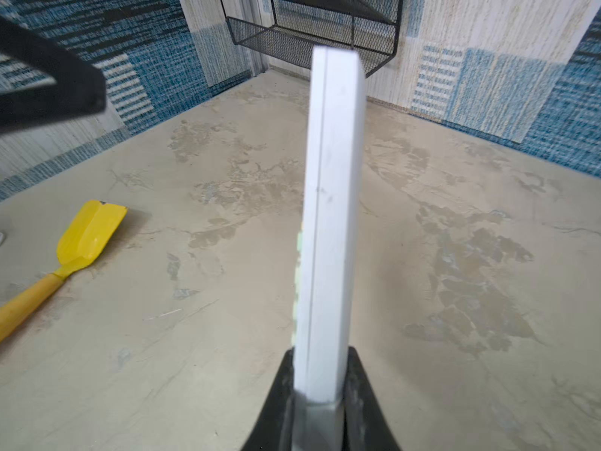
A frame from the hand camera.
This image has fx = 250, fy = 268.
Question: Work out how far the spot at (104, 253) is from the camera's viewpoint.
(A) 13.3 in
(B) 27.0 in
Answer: (A)

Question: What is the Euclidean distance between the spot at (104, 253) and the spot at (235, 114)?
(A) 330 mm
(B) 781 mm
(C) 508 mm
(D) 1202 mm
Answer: (A)

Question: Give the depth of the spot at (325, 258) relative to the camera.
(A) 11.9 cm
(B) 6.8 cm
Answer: (B)

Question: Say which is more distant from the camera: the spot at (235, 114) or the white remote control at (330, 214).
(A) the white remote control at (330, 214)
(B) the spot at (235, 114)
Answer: (B)

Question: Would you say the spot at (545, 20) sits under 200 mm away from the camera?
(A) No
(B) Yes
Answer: (A)

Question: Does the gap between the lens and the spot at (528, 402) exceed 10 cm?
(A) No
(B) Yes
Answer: (B)

